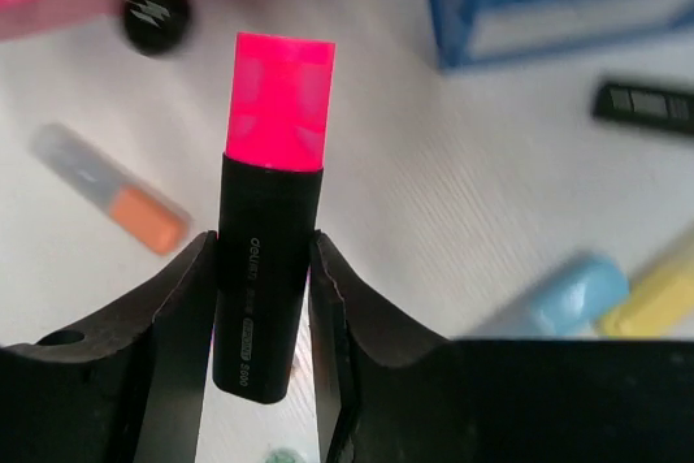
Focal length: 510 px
How wide is the pink highlighter at (x=273, y=160) where the fingers would close on it? Answer in millimetres.
Approximately 26 mm.
how long is the pink highlighter at (x=273, y=160)
Answer in millimetres.
Approximately 100 mm.
The pale blue highlighter at (x=581, y=290) to the pink highlighter at (x=273, y=160), how far? Answer in millimetres.
Approximately 193 mm.
